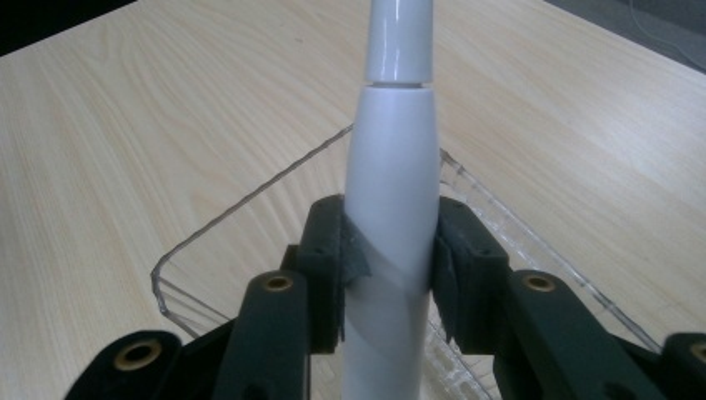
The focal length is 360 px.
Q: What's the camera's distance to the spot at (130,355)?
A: I'd estimate 6cm.
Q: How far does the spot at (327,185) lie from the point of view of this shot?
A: I'd estimate 24cm.
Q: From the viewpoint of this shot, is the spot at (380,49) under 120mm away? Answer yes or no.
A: yes
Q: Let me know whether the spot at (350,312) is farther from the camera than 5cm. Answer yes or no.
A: yes
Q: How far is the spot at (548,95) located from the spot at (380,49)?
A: About 24cm apart.
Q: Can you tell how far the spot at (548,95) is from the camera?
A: I'd say 27cm.
